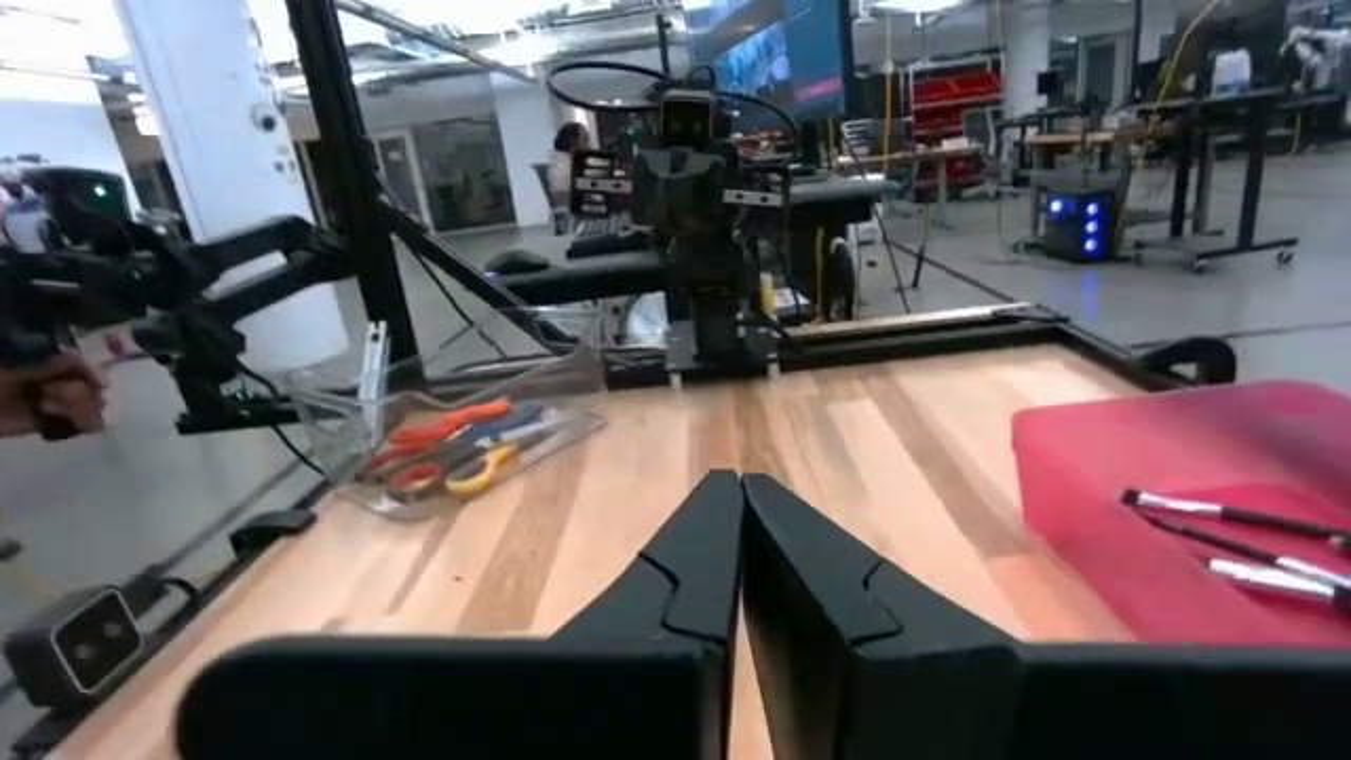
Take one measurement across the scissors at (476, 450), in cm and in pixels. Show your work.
Real size ~ 5.3 cm
Edges: (464, 430), (495, 480)
Apparent size = sqrt((495 - 464)**2 + (480 - 430)**2) = 59 px
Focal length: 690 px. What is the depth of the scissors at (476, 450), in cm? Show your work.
Distance from the camera = focal length * real size / apparent size = 690 * 5.3 / 59 = 62.0 cm
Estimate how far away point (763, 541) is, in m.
0.08
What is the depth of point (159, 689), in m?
0.39
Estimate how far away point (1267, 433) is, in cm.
42.7
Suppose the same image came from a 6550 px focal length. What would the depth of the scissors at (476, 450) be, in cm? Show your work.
Distance from the camera = focal length * real size / apparent size = 6550 * 5.3 / 59 = 588.4 cm
